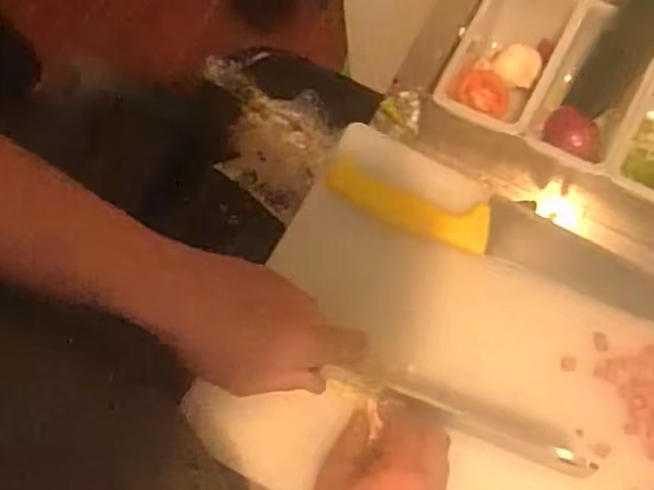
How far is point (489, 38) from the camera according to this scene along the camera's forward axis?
0.580 meters

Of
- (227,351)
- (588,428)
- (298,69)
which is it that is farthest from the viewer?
(298,69)

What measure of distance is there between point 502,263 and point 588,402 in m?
0.128

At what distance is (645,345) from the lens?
51.0 cm

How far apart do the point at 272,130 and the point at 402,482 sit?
0.636 m

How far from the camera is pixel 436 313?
1.762 ft

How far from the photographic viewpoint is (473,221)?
544 mm

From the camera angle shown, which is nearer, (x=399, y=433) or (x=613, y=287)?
(x=399, y=433)

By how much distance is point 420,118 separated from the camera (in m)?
0.607

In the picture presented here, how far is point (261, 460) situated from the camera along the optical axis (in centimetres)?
51.9

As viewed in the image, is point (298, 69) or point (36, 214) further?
point (298, 69)

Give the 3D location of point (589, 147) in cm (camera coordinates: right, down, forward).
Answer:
(19.9, -7.4, 51.1)

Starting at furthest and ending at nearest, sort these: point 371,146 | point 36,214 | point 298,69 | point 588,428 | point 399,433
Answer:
1. point 298,69
2. point 371,146
3. point 588,428
4. point 399,433
5. point 36,214

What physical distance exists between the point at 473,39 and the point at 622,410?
0.329 metres

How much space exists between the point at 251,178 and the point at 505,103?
41.4cm

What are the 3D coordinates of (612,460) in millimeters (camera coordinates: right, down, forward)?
(216, 163, 490)

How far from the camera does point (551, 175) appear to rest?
0.569 meters

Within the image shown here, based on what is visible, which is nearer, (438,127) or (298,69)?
(438,127)

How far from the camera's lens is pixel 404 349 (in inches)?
20.91

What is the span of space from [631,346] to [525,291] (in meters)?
0.092

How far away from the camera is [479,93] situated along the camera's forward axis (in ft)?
1.870

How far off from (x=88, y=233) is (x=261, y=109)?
61.0cm

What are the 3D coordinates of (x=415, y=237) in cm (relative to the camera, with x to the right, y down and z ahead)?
(7.4, -0.5, 55.9)
